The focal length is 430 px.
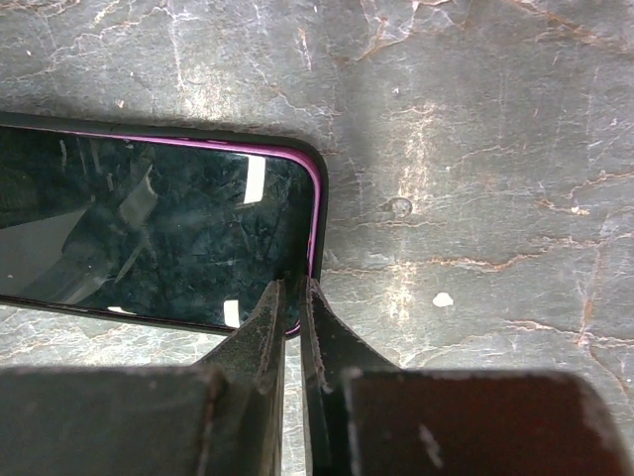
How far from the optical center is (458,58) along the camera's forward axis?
0.133 m

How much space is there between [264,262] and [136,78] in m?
0.075

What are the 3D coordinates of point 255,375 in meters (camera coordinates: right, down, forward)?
(-0.011, 0.023, 0.072)

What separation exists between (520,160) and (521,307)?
5.7cm

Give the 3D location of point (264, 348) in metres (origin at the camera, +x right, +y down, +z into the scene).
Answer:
(-0.011, 0.022, 0.086)

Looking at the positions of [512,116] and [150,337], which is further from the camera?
[150,337]

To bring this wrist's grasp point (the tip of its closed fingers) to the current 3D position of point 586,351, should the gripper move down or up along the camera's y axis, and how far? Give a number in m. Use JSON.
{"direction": "down", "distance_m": 0.026}

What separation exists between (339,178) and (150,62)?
7.3 centimetres

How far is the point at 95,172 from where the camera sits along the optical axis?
0.459 ft

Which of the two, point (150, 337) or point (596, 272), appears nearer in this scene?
point (596, 272)

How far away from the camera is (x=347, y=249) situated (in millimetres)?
159

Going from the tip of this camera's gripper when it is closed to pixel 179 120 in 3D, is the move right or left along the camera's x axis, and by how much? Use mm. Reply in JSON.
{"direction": "left", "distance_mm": 38}

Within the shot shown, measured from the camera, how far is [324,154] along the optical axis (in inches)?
5.76

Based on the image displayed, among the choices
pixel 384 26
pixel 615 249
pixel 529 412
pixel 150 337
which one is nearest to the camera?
pixel 529 412

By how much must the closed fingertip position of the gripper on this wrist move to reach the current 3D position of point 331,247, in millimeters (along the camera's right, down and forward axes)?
(14, -14, 10)

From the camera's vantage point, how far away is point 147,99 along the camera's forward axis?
142 mm

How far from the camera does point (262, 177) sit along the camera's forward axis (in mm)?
138

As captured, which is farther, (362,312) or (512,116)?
(362,312)

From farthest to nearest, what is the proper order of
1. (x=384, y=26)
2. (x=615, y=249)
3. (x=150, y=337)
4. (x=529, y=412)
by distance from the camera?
(x=150, y=337) > (x=615, y=249) > (x=384, y=26) > (x=529, y=412)

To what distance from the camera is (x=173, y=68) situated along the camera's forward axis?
13.8 cm

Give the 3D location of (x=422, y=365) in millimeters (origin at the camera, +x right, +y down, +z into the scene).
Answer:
(43, 52, 176)

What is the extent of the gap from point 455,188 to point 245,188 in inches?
2.82

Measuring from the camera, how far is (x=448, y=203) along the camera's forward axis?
151mm

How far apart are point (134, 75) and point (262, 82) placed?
0.142 feet

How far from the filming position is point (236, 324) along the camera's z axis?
0.162 m

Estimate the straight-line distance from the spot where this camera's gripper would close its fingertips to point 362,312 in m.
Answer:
0.035

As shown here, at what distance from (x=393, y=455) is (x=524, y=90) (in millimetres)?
135
